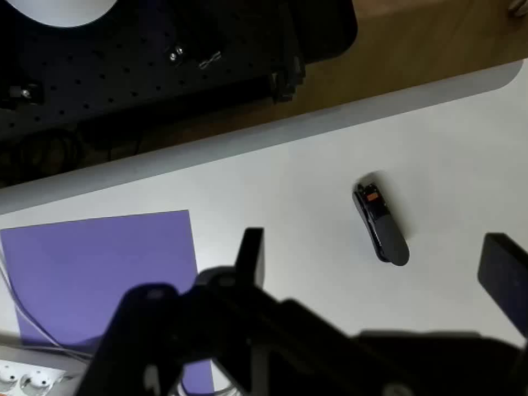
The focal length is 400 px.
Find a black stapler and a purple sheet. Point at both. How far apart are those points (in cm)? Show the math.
Black stapler: at (385, 228), depth ≈ 58.7 cm
Purple sheet: at (104, 264), depth ≈ 58.7 cm
Offset across the image ≈ 41.2 cm
Depth offset = 58.7 - 58.7 = 0.0 cm
Distance = √(offset across the image² + depth offset²) = √(41.2² + 0.0²) = 41.2 cm
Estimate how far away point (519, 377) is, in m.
0.074
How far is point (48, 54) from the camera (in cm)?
53.7
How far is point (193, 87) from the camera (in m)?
0.569
